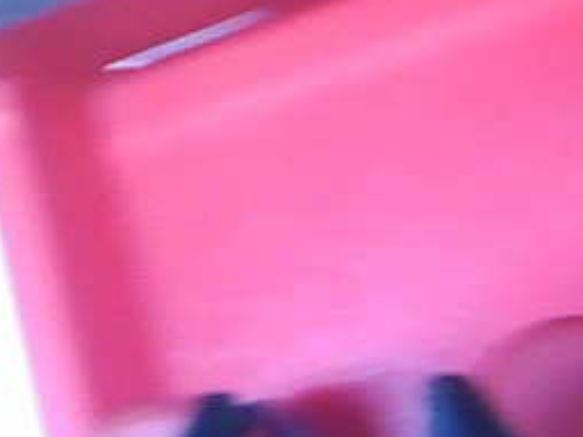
The camera is separated from point (x=479, y=28) by 0.274 meters.
The image puts the red tray at (x=561, y=126) at a depth of 0.264 meters.
The z-distance from the camera to point (x=474, y=160) is 0.267 meters.
The estimated depth of point (x=58, y=146) from the camera is 0.267 meters.
From the viewpoint of this photo, point (x=363, y=415) is 0.260 meters away.
